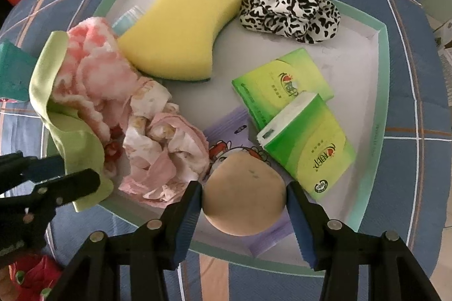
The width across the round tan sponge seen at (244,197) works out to 1.9 in.
